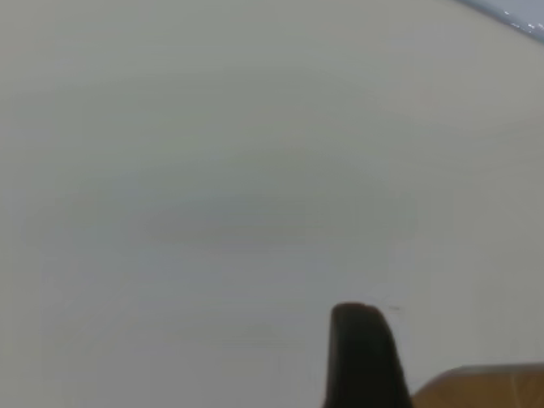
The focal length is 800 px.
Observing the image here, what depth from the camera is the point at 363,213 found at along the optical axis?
0.506m

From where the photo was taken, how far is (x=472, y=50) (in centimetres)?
55.8

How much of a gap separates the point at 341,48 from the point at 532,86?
0.130 meters

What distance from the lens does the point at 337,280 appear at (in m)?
0.488

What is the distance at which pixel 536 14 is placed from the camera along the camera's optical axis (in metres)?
0.570

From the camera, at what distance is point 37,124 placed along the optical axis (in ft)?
1.717

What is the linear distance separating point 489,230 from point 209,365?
0.629ft

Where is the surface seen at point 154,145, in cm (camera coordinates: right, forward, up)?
(-7.7, 52.0, 3.9)

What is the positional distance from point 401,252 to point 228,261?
106 millimetres

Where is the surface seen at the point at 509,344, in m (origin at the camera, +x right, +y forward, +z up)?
(0.137, 0.477, -0.081)

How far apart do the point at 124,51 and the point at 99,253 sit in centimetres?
15.0

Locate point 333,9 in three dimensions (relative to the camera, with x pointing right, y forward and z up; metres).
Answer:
(0.044, 0.568, 0.139)

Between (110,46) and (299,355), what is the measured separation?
25.0 centimetres

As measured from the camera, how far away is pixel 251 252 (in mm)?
493

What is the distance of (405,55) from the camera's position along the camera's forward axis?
0.555m

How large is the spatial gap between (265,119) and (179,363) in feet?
0.560

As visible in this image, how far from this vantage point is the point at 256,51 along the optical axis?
552 mm

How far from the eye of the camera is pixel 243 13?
0.565m
